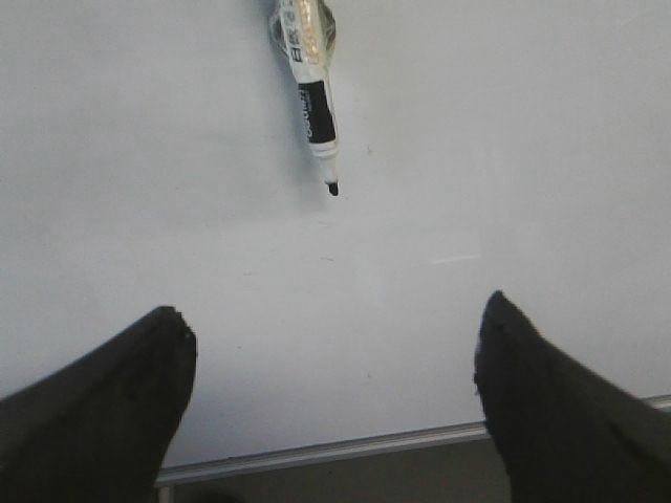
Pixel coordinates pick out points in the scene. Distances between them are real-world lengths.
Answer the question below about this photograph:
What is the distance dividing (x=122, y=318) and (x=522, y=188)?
0.821ft

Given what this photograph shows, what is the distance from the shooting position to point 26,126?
25.8 cm

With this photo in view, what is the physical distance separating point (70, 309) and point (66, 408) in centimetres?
26.7

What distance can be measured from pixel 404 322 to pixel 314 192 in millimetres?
110

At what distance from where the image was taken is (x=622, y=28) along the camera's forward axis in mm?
261

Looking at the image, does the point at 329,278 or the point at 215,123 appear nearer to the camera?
the point at 215,123

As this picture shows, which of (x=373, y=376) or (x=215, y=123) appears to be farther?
(x=373, y=376)

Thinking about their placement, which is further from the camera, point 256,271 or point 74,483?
point 256,271

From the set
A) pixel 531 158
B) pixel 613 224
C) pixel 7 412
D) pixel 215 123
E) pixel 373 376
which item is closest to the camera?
pixel 7 412

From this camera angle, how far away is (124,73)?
9.87 inches

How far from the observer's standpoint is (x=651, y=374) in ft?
1.236

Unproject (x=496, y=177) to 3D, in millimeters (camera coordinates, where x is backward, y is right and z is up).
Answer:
(-293, 91, 29)

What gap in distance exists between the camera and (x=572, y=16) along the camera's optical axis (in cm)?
25.7

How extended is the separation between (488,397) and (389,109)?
7.54 inches

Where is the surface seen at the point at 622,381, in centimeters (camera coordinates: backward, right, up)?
(-37.7, 20.8, -11.2)

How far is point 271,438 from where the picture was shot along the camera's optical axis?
0.373 meters

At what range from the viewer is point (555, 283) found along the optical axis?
33.1 centimetres

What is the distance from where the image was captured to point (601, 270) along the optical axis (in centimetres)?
32.9

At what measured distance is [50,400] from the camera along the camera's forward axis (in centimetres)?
7.3

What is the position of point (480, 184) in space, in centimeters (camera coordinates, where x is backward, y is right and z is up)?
(-29.4, 8.2, 2.5)

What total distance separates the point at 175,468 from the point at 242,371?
10.4 cm

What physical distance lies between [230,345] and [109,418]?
257mm

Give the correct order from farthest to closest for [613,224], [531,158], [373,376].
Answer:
1. [373,376]
2. [613,224]
3. [531,158]
